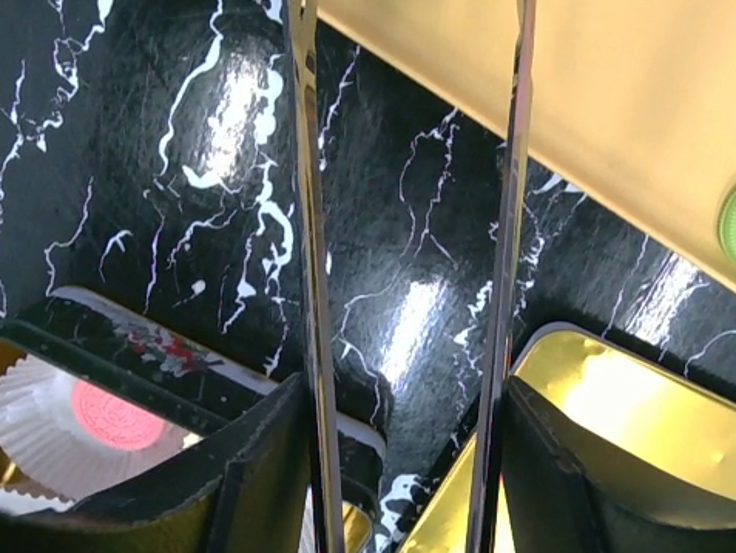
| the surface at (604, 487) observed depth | 0.076 m. |
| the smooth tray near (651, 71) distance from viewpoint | 0.221 m. |
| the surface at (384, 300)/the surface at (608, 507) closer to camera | The surface at (608, 507). |
